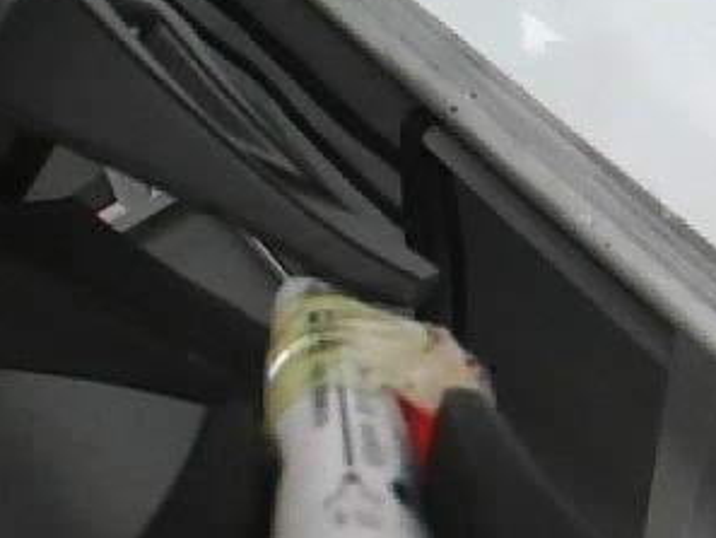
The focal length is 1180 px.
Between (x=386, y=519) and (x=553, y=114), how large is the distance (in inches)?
8.72

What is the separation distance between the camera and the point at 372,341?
0.127 meters

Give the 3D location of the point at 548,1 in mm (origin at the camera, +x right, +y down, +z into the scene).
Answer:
(50, -70, 303)

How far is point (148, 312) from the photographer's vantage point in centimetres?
16.7

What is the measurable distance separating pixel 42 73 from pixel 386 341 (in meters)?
0.068

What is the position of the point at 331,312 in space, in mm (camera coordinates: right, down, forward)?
(-3, 5, 140)

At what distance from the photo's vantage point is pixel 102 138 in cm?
16.2

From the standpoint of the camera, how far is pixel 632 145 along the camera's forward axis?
28.6cm

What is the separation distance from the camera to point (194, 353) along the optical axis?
0.541ft

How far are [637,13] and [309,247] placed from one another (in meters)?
0.159

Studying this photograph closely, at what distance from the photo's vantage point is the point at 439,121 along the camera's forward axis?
33.1 cm

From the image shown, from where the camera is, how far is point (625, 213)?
0.930 ft

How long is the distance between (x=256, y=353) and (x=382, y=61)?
18.4cm

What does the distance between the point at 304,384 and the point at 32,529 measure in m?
1.167

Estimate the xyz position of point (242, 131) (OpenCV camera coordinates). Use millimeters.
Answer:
(-17, -20, 174)

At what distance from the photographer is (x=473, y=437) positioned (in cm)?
10.3

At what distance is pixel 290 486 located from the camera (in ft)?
0.327

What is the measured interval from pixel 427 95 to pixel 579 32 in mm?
47
